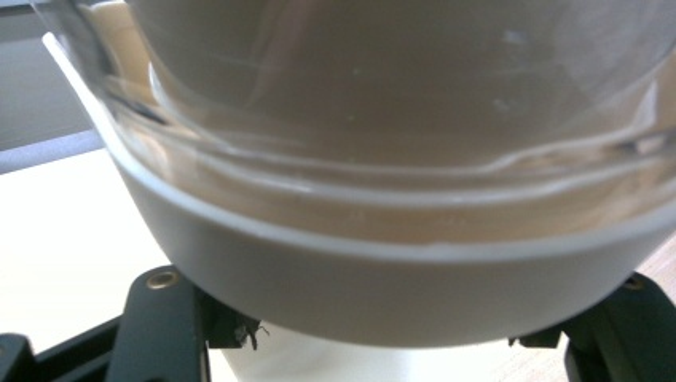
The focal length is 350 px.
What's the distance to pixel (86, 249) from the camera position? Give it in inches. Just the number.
11.3
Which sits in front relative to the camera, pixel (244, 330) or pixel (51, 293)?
pixel (244, 330)
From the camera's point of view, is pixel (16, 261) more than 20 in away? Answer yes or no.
no
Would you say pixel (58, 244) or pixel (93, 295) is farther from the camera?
pixel (58, 244)
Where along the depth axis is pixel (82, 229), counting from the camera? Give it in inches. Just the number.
12.0
